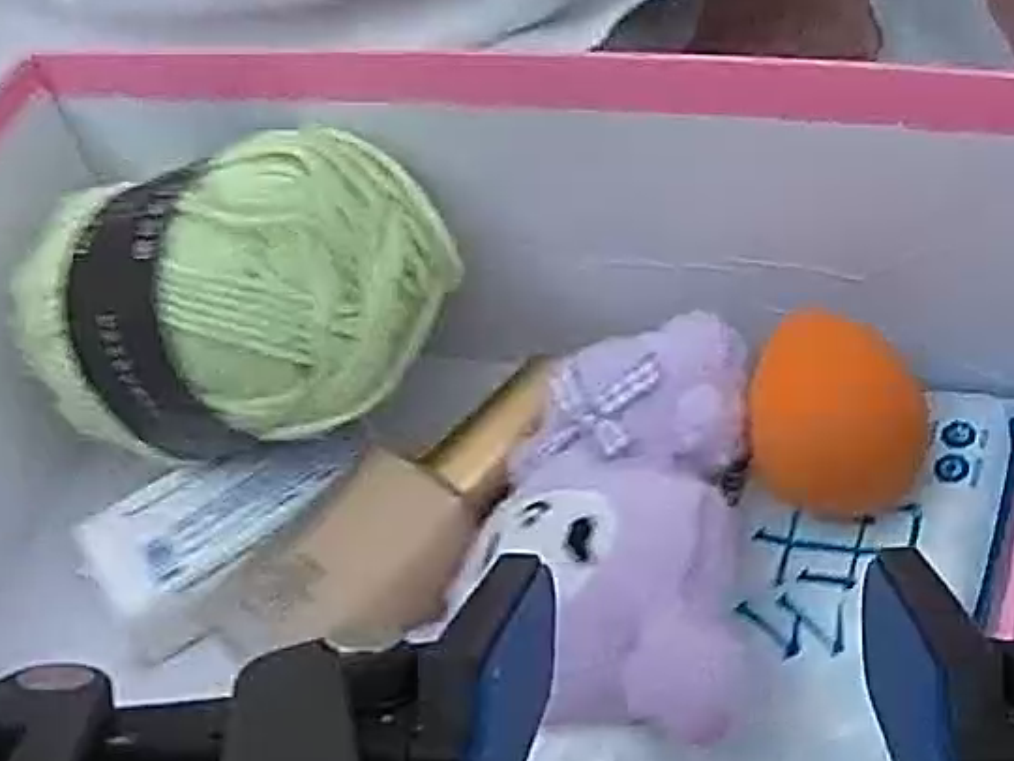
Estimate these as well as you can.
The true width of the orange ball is 3.9 cm.
